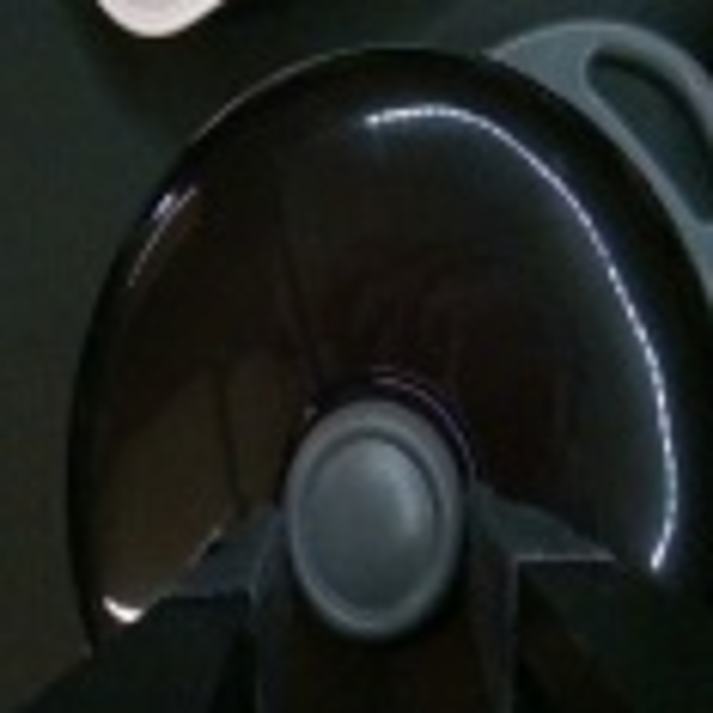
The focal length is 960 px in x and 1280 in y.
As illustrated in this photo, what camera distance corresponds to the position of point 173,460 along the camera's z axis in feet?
0.501

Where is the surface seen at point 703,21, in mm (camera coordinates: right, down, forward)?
(74, -54, 210)

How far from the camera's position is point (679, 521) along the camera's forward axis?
142mm

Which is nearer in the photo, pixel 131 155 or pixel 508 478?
pixel 508 478

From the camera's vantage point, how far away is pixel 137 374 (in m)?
0.154

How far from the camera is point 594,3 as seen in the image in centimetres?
21.3

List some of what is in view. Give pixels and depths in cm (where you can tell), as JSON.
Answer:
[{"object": "pot lid", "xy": [393, 301], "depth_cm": 14.6}, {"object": "pale grey ring", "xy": [649, 124]}]

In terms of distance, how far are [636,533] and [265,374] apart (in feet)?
0.192

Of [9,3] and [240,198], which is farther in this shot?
[9,3]

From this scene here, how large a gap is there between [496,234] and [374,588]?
0.143ft

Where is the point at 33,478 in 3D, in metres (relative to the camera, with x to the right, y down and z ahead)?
(-0.079, 0.022, 0.229)

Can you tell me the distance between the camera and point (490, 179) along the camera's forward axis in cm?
14.5

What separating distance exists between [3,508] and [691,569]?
0.532ft

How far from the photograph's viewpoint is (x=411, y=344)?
0.477 ft

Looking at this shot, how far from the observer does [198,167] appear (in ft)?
0.500

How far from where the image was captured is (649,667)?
9.1 centimetres

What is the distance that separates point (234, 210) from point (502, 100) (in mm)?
43
